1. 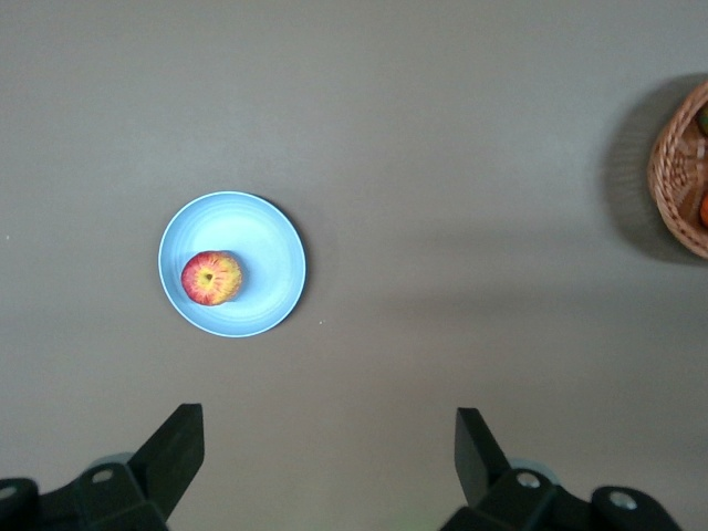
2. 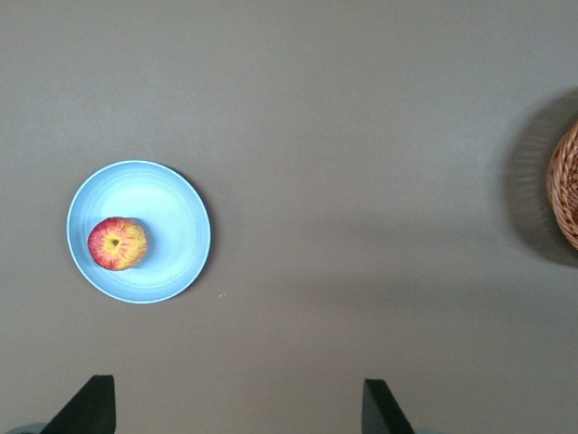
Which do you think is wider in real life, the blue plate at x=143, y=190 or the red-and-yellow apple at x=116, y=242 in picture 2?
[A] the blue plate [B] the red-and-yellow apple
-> A
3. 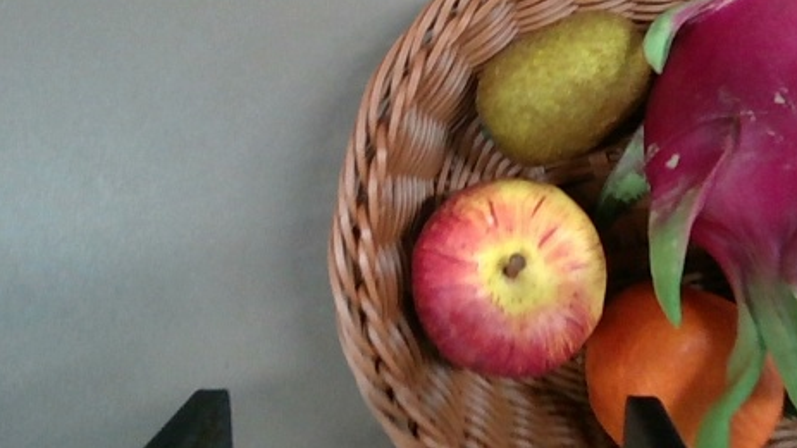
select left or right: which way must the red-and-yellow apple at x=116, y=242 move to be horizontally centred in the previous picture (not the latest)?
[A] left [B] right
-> B
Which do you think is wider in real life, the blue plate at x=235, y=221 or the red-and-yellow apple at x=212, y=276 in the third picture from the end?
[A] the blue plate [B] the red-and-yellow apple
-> A
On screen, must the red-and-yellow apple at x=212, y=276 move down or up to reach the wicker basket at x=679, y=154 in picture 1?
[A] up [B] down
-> A
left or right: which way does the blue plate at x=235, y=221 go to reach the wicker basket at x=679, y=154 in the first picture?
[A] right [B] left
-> A
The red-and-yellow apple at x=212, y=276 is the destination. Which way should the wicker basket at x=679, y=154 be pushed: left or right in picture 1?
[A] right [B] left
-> B
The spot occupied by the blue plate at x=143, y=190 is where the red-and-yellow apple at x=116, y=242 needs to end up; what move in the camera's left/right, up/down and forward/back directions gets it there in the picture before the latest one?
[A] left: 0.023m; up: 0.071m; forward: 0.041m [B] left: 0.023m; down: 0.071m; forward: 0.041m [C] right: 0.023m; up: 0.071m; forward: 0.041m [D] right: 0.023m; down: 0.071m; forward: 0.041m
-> C
